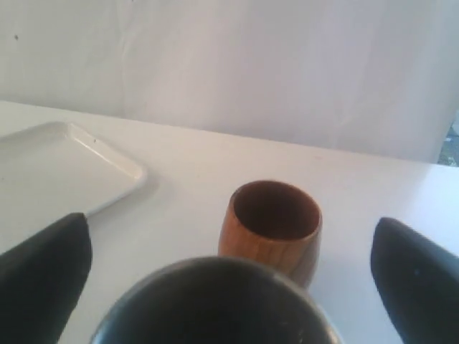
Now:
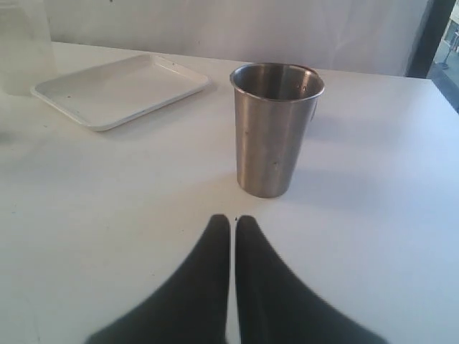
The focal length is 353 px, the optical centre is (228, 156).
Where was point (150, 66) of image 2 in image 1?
[66, 140]
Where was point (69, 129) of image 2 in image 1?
out of view
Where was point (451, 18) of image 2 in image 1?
out of view
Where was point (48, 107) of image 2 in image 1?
out of view
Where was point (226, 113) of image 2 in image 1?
[162, 251]
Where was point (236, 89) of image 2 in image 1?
out of view
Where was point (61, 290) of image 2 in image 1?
out of view
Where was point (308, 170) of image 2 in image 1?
out of view
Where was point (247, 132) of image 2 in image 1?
out of view
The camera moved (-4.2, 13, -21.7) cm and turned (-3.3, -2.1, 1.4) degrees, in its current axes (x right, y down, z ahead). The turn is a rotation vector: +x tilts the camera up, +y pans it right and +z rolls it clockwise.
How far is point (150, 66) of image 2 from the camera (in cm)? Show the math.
Same point in image 1: (66, 140)
Lens distortion: small
Corrected for the turn = (66, 140) rotated by (3.3, 2.1, -1.4) degrees = (80, 124)
Shift in x = 80 - 150 = -70 px
Pixels from centre = 80 - 228 = -148 px
Depth = (focal length × move right - pixels from centre × move ahead) / shift = (353 × (-4.2) - (-148) × (-21.7)) / (-70) = (-1482.6 - 3211.6) / (-70) = -4694.2 / (-70) = 67.1 cm
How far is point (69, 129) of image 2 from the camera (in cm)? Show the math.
Same point in image 1: out of view, so can't triangulate
Depth by eye ≈ 47.3 cm
